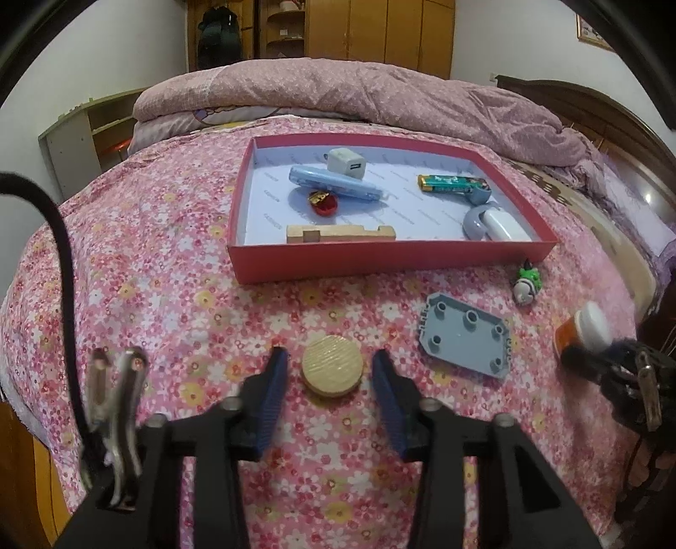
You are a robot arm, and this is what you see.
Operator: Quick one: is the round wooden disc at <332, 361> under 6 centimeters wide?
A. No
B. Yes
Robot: B
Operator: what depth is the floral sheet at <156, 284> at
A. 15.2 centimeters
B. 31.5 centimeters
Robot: A
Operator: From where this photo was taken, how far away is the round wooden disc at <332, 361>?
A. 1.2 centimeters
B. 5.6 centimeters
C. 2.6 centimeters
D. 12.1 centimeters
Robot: D
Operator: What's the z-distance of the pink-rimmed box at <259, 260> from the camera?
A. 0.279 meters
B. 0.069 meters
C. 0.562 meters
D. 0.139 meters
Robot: D
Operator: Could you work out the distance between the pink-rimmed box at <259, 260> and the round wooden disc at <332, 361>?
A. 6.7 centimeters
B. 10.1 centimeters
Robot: A
